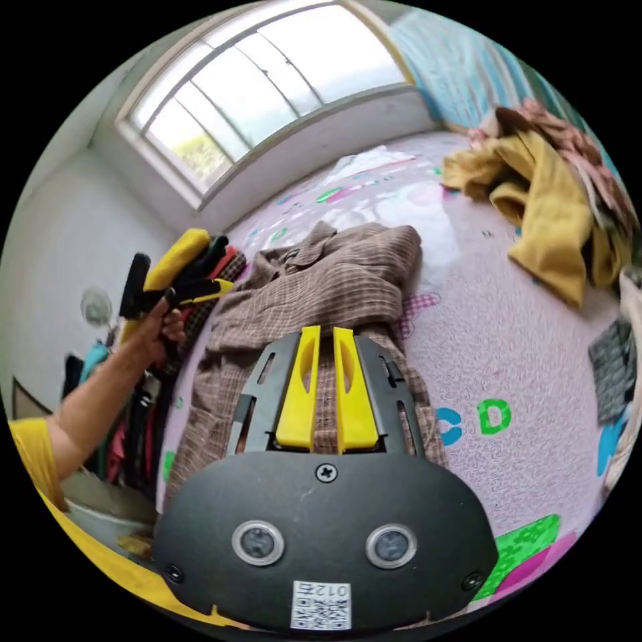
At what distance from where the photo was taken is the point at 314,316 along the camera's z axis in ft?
0.886

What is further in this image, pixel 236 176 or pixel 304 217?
pixel 236 176

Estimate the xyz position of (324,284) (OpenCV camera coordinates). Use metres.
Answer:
(0.004, -0.066, 0.286)

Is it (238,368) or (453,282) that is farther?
(238,368)

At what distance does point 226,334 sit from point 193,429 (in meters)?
0.250

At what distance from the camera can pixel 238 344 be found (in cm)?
37.1

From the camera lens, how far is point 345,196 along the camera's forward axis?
2.106 feet

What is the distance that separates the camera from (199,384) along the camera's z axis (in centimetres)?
40.1

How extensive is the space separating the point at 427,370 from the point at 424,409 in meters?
0.064

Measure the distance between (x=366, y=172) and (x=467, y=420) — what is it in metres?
1.027

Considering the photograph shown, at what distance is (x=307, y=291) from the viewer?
13.03 inches

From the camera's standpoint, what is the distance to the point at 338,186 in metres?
0.761

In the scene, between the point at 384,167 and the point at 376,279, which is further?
the point at 384,167

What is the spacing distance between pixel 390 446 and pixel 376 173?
3.223 ft

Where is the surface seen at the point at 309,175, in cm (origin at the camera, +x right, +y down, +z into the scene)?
(-11.0, -132.8, 133.3)

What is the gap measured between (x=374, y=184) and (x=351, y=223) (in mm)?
297

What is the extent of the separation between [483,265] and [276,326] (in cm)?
37.2

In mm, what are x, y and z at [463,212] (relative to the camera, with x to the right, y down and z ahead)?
(323, -259, 306)

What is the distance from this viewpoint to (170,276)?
20.14 inches

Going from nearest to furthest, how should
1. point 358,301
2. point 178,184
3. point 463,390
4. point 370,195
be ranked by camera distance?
point 463,390
point 358,301
point 370,195
point 178,184

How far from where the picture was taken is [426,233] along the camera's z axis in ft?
1.086

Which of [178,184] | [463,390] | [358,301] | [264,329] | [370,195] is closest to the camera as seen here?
[463,390]

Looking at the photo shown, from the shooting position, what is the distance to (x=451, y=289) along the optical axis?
24.5 centimetres
